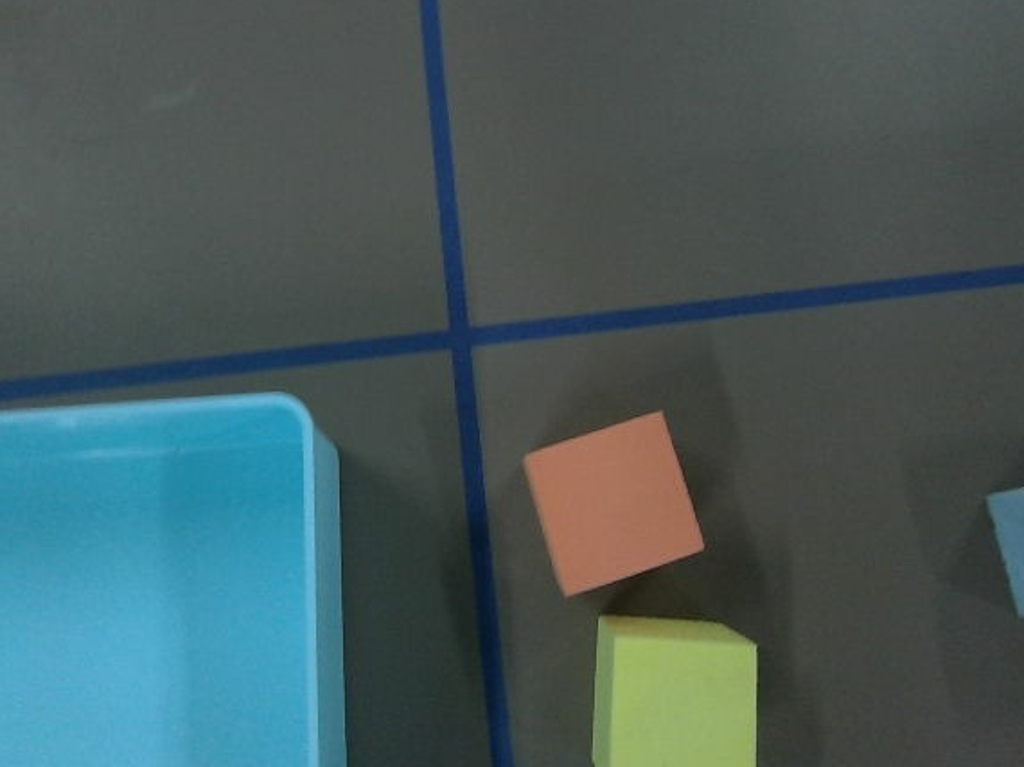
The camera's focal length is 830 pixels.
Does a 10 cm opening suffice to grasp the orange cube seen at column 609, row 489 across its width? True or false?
True.
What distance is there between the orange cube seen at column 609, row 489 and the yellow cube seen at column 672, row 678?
8.1 cm.
